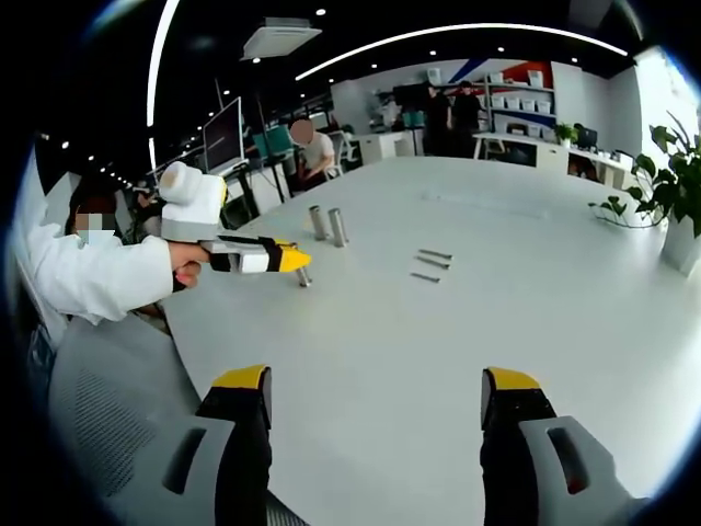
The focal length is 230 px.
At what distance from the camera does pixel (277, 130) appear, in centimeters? About 158.1 centimeters
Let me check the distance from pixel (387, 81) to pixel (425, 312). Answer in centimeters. About 593.4 centimeters
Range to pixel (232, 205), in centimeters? About 235.9 centimeters
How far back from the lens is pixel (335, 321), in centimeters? About 25.5 centimeters
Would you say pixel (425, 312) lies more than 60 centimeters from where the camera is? No
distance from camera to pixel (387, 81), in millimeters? About 4151 millimeters
